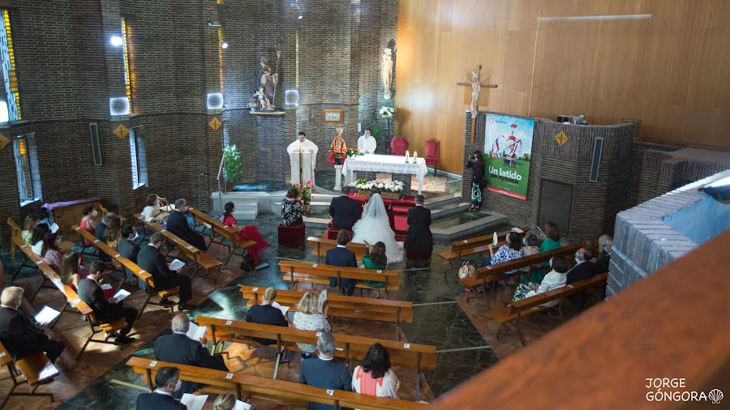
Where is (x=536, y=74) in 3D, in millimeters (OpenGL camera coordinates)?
(4881, 3704, -16953)

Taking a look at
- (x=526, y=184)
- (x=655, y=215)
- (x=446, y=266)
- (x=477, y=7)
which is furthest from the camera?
(x=477, y=7)

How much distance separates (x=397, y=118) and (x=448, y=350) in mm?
14461

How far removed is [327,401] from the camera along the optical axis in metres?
6.20

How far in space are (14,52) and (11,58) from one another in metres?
0.15

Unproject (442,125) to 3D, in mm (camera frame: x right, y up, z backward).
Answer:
(2701, 2758, -20781)

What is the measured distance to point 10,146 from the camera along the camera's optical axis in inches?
511

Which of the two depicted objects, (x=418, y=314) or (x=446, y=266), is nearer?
(x=418, y=314)

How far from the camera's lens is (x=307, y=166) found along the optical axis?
17.8 m

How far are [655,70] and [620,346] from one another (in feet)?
50.8

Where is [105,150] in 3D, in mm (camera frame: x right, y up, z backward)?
(-6408, 1354, -14734)

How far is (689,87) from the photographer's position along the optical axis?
13.6m

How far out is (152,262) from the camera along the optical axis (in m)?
9.78

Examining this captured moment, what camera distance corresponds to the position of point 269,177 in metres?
19.6

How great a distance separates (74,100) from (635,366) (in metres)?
15.7

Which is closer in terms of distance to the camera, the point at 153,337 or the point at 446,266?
the point at 153,337

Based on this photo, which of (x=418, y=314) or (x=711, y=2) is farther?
(x=711, y=2)

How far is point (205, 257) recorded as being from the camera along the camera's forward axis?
11266 mm

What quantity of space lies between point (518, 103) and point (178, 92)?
9.75 meters

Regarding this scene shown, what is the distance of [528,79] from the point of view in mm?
17203

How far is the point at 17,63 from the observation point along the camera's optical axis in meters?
13.3

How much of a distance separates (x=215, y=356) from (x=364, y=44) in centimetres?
1606

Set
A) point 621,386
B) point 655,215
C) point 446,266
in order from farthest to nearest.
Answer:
point 446,266 > point 655,215 > point 621,386
